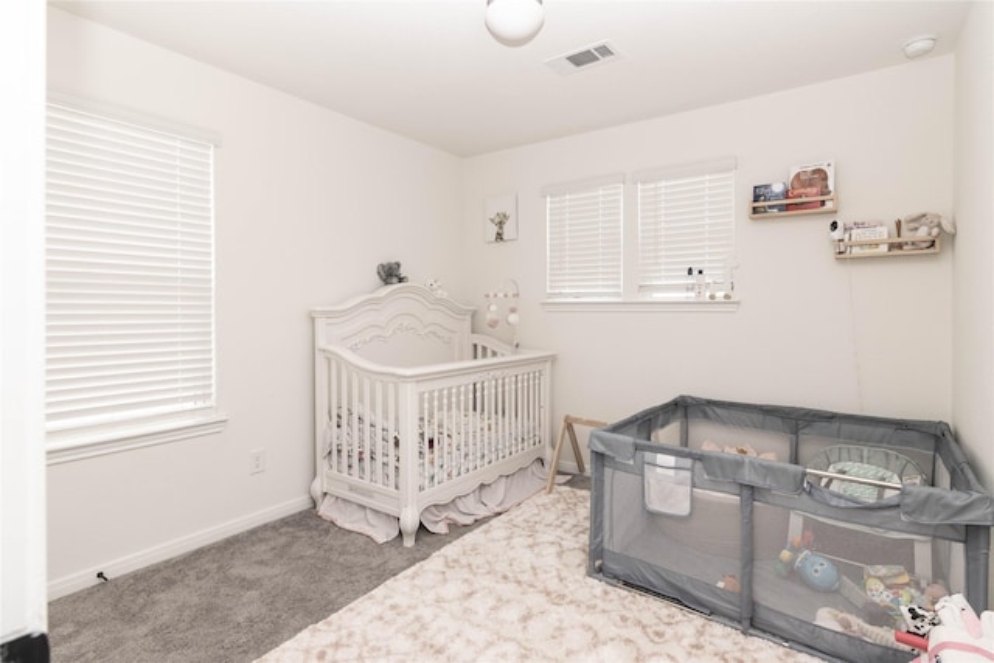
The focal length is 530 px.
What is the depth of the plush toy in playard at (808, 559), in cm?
170.6
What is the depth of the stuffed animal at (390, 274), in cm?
327.3
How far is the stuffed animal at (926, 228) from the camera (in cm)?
233.6
